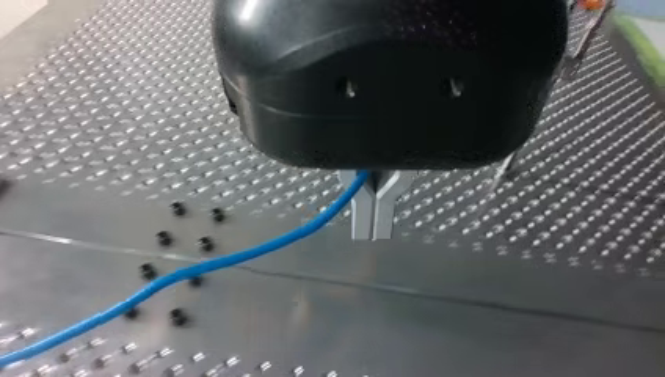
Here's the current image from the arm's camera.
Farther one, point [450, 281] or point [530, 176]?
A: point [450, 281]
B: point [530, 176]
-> B
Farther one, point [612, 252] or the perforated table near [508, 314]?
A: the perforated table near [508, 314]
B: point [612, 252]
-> B
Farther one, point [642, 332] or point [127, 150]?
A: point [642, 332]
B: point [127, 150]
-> B
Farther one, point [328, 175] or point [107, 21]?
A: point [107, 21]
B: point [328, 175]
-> A
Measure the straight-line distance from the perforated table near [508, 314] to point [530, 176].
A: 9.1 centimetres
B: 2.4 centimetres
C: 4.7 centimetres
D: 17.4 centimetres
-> D
